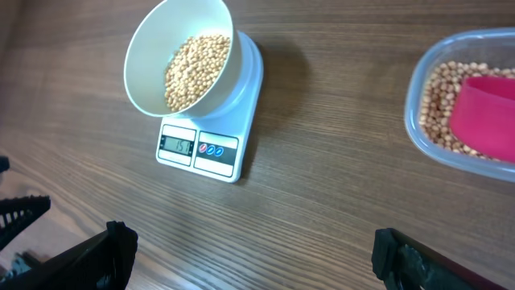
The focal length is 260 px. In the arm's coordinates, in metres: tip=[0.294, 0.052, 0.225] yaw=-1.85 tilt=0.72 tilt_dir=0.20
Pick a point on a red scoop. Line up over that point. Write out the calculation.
Red scoop: pixel (483, 117)
Spot straight below the gripper: (331, 210)
Offset right in the picture ≈ 0.124 m
Offset up in the picture ≈ 0.074 m
Picture right, in the arm's axes = (cos(yaw), sin(yaw)) = (cos(-1.85), sin(-1.85)) = (-0.276, -0.961)
Picture up, in the arm's axes = (-sin(yaw), cos(yaw)) = (0.961, -0.276)
Move = offset right × picture right + offset up × picture up = 0.124 × (-0.276, -0.961) + 0.074 × (0.961, -0.276) = (0.037, -0.140) m
New position = tip + move = (0.294, 0.052) + (0.037, -0.140) = (0.331, -0.088) m
Length of the move = √(0.037² + (-0.140)²) = 0.145 m
Lined up to begin with (within 0.02 m)? 0.145 ≥ 0.02, so no
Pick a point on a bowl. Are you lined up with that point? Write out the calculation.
Bowl: pixel (161, 40)
Spot straight below the gripper: (331, 210)
Offset right in the picture ≈ -0.217 m
Offset up in the picture ≈ 0.237 m
Picture right, in the arm's axes = (cos(yaw), sin(yaw)) = (cos(-1.85), sin(-1.85)) = (-0.276, -0.961)
Picture up, in the arm's axes = (-sin(yaw), cos(yaw)) = (0.961, -0.276)
Move = offset right × picture right + offset up × picture up = -0.217 × (-0.276, -0.961) + 0.237 × (0.961, -0.276) = (0.288, 0.143) m
New position = tip + move = (0.294, 0.052) + (0.288, 0.143) = (0.582, 0.195) m
Length of the move = √(0.288² + 0.143²) = 0.322 m
Lined up (within 0.02 m)? 0.322 ≥ 0.02, so no
